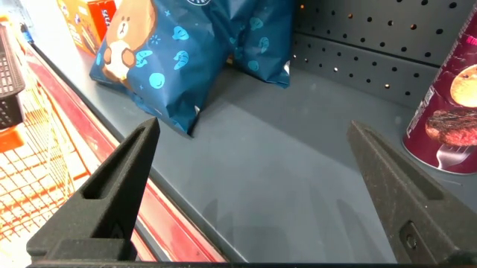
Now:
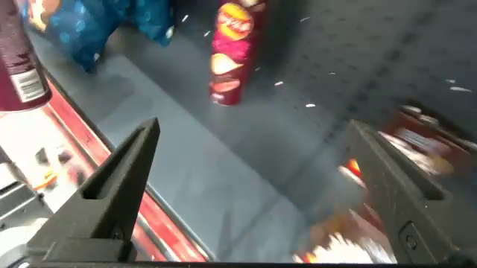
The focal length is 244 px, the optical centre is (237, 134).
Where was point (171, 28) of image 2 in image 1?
[288, 64]
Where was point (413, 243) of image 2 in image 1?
on the gripper
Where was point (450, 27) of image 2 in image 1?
out of view
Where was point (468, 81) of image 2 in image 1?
out of view
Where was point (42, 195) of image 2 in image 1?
out of view
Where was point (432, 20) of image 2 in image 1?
out of view
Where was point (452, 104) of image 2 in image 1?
out of view
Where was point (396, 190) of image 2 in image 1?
on the gripper
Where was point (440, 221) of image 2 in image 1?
on the gripper
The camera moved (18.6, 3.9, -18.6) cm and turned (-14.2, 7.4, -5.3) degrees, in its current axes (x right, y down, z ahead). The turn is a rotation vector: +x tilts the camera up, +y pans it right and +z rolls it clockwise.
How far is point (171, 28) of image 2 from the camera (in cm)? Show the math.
In image 1: (288, 64)
Lens distortion: small
Without the rotation = (288, 64) rotated by (14.2, -7.4, 5.3) degrees = (269, -1)
Shift in x = 269 - 171 = 98 px
Pixels from centre = 269 - 237 = 32 px
Depth = (focal length * move right - pixels from centre * move ahead) / shift = (244 * 18.6 - 32 * (-18.6)) / 98 = (4538.4 - (-595.2)) / 98 = 5133.6 / 98 = 52.4 cm
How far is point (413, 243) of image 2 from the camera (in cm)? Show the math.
In image 1: it moves with the camera, so can't triangulate
Depth by eye ≈ 7.5 cm
